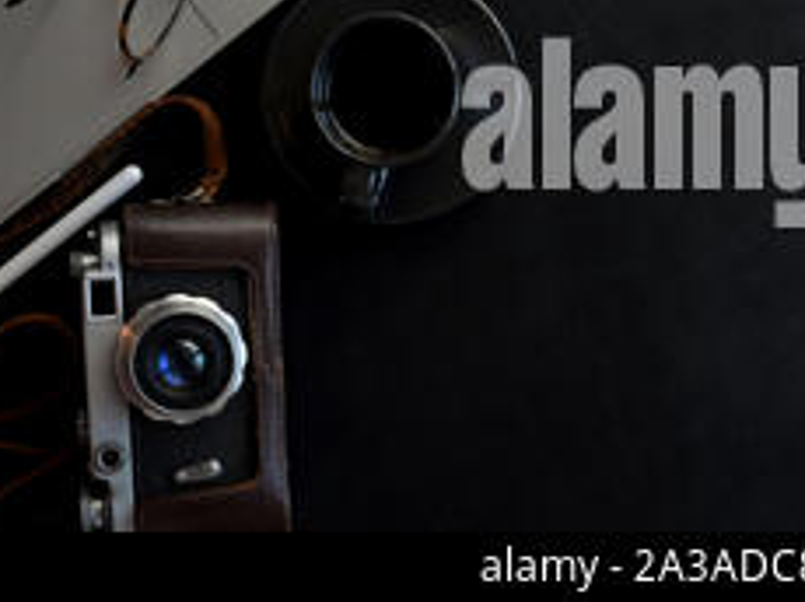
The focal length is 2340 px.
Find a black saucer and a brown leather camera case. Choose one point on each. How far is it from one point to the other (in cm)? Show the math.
Black saucer: at (313, 43), depth: about 102.6 cm
Brown leather camera case: at (264, 341), depth: about 98.4 cm
Difference across the image: about 12.8 cm
Depth difference = 102.6 - 98.4 = 4.2 cm
Distance = sqrt(difference across the image^2 + depth difference^2) = sqrt(12.8^2 + 4.2^2) = 13.5 cm
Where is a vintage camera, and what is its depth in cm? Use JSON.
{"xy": [183, 372], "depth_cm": 97.1}
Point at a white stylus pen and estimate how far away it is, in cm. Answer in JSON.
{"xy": [29, 260], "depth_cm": 99.7}
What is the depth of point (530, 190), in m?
1.051
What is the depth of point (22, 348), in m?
1.032
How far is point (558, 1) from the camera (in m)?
1.050
